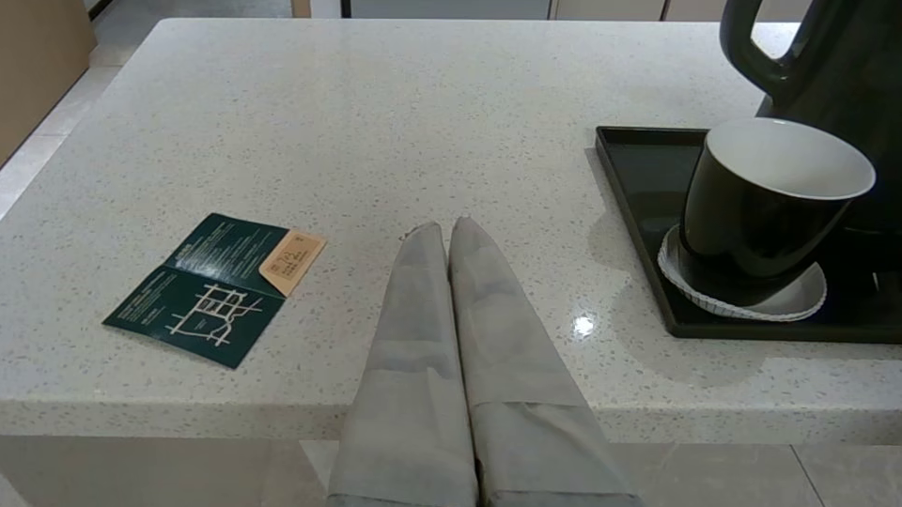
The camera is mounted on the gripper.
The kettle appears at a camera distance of thirty-eight centimetres.
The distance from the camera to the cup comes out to thirty-five centimetres.
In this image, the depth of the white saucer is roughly thirty-eight centimetres.
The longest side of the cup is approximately eleven centimetres.
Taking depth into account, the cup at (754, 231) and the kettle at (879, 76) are fifteen centimetres apart.
